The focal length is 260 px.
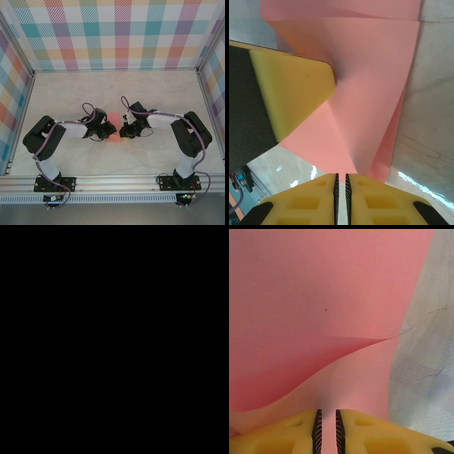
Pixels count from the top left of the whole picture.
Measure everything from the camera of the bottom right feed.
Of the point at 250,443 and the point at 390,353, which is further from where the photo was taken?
the point at 390,353

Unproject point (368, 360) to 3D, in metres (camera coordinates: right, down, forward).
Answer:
(0.011, 0.008, 0.105)

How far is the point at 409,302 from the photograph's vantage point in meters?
0.114

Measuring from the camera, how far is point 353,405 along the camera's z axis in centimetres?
11.0

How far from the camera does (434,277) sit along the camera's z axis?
12.3 centimetres

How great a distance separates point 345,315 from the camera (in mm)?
85

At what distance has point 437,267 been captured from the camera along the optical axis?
12.0 centimetres

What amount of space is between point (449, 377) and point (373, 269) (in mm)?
147

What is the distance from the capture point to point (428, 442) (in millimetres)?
68

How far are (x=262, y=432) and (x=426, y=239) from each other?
0.309 feet

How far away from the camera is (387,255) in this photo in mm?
89

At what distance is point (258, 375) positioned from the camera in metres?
0.068

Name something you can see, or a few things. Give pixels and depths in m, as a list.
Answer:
- sheet (284, 265): 0.061 m

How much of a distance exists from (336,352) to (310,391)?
0.051ft

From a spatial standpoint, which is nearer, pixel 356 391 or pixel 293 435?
pixel 293 435

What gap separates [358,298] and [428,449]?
4.8 cm

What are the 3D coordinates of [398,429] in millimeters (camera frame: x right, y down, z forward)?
(16, 24, 74)

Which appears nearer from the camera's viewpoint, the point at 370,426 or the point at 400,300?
the point at 370,426
